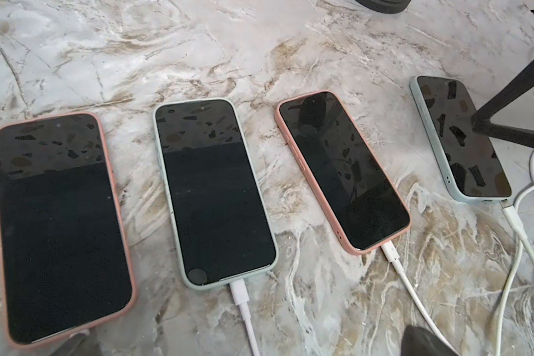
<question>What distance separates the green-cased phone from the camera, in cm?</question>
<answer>About 24.5 cm.</answer>
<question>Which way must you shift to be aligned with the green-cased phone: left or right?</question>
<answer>Left.</answer>
